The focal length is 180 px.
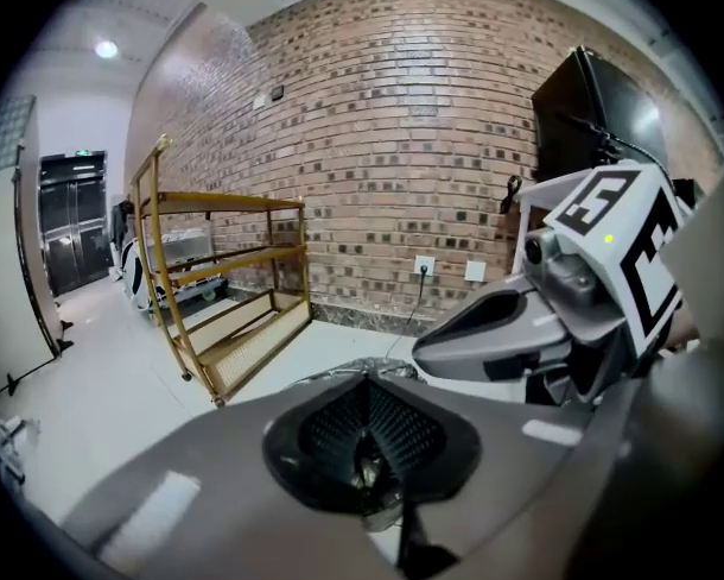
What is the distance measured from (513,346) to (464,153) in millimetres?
871

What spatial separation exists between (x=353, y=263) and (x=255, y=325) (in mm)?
666

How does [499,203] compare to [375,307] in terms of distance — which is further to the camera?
[375,307]

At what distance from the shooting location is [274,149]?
79.9 cm

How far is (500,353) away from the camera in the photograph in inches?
3.30

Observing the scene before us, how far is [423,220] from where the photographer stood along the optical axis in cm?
74.4

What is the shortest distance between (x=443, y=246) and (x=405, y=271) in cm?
21.0

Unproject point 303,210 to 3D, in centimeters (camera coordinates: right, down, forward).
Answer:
(-30.2, -40.7, 85.5)

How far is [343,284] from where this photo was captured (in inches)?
37.83

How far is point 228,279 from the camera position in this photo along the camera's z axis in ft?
4.054

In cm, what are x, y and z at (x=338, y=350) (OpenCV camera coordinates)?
(-11.0, 28.5, 82.4)

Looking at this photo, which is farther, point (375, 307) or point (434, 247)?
point (375, 307)

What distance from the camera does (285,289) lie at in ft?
3.479

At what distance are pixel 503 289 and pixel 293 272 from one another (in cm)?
104.6

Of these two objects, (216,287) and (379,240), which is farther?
(216,287)

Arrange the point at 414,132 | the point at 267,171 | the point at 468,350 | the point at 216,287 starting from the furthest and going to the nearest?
the point at 216,287 → the point at 267,171 → the point at 414,132 → the point at 468,350

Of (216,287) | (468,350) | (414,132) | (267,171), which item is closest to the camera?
(468,350)

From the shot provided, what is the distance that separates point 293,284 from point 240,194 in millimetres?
709

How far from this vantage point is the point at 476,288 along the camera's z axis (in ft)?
2.529

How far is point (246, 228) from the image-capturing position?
3.376 ft

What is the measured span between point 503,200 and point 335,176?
0.759 metres

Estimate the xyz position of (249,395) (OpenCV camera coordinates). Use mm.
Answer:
(-407, 383, 536)

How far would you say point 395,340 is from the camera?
0.905m
